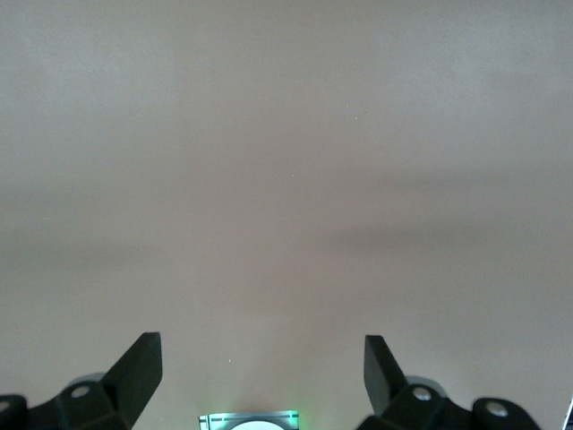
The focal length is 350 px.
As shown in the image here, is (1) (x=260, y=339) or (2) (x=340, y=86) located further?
(1) (x=260, y=339)

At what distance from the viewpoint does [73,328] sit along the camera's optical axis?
0.598 m

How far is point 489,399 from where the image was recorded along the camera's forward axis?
99mm

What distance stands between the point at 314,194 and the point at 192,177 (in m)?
0.192

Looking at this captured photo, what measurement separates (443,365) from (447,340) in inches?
2.21

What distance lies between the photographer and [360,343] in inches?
25.34

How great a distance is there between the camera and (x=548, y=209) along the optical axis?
586 millimetres

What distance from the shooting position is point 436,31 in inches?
19.45

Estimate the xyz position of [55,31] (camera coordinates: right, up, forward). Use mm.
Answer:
(-317, 250, 465)

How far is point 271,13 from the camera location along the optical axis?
18.68 inches

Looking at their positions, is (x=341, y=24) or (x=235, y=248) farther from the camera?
(x=235, y=248)

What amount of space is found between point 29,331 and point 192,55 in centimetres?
54.2

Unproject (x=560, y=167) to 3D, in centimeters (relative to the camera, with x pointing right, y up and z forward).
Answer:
(44.7, 8.0, 56.5)

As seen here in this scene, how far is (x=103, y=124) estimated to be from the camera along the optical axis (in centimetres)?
50.4

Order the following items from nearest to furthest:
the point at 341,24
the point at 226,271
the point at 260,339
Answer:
the point at 341,24 → the point at 226,271 → the point at 260,339

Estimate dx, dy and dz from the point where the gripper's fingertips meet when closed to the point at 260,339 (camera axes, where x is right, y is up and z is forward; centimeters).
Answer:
(-4.1, -16.3, 46.4)

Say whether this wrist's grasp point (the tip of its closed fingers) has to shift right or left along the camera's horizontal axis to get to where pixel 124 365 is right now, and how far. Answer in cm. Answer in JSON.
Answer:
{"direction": "left", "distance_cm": 4.7}

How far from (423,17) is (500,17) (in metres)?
0.113

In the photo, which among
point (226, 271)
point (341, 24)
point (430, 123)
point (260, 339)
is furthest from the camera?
point (260, 339)

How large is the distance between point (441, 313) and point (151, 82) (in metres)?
0.620

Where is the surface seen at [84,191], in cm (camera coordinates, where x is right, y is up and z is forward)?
(-31.5, 3.9, 53.0)

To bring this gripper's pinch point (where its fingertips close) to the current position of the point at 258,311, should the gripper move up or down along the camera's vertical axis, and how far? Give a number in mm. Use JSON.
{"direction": "down", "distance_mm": 107}

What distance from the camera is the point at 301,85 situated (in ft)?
1.655

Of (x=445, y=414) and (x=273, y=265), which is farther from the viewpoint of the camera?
(x=273, y=265)

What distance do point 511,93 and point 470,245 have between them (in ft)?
0.819

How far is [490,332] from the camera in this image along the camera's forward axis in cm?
65.4

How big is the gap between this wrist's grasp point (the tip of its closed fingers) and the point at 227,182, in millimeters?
401
